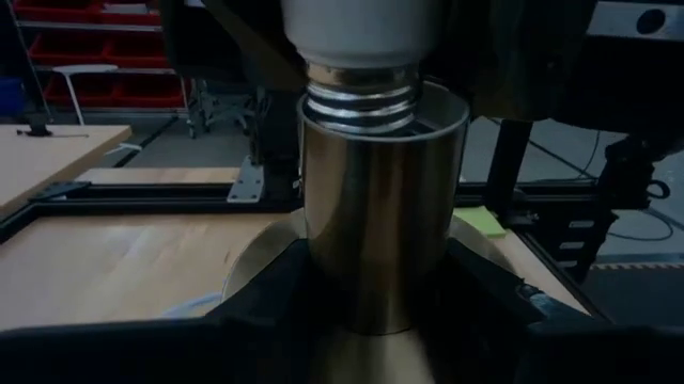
Could you estimate how far the socket at 382,203 is from the camera? No need to be exact. 7 cm
Let me know the depth of point 87,226. No need to be exact. 50 cm
What depth would a depth sensor at the camera report for point 538,182? No need to be exact. 63 cm
Please tell me the depth of point 376,208 as seen from the camera. No need to be exact. 7 cm
Under 30 cm from the camera, point 105,224? Reply YES or NO. NO
What's the camera-distance offset of point 17,108 beyond point 34,320? No need to be exact. 232 cm
